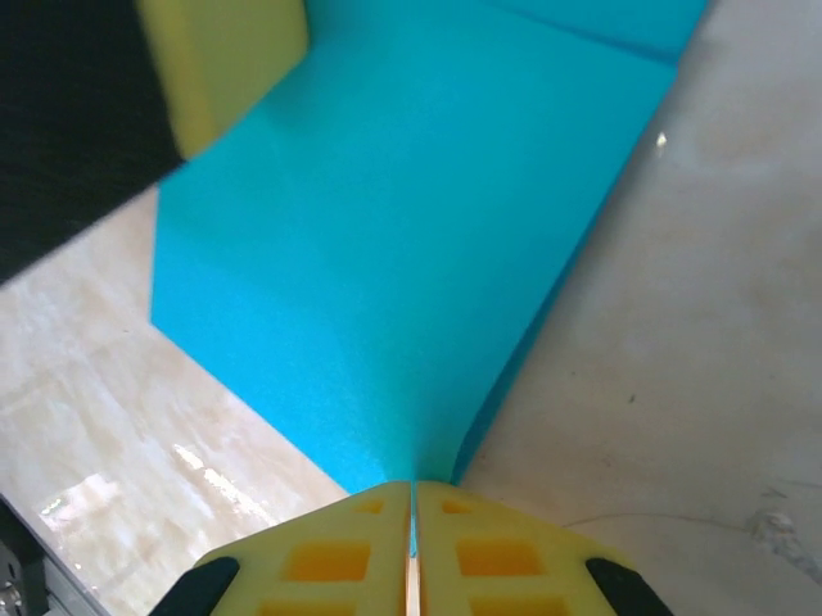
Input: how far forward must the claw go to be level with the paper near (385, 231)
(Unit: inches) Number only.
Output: 0.7
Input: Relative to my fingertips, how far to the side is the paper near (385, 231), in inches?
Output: left 0.2
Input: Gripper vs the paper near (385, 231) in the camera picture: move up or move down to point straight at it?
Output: up
